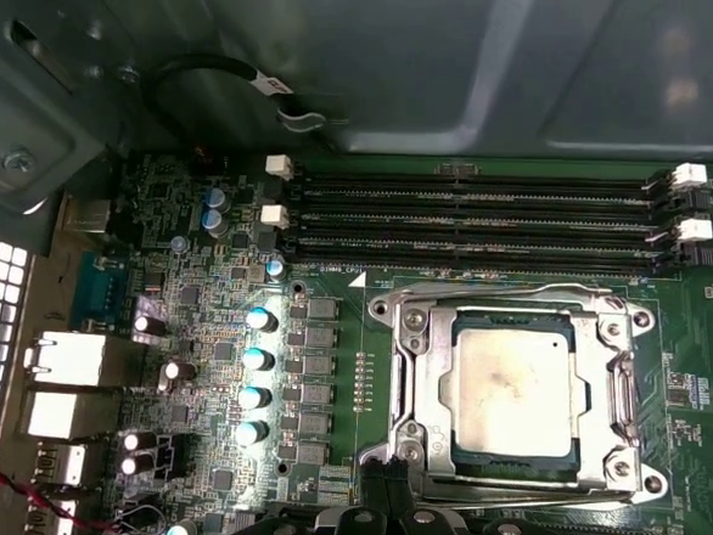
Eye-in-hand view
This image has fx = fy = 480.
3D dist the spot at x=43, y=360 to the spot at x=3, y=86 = 8.6 cm
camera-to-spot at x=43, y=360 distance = 15.4 cm
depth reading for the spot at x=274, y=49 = 14.7 cm
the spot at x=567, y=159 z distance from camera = 19.0 cm
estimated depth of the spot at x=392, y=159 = 19.6 cm
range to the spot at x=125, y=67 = 14.9 cm
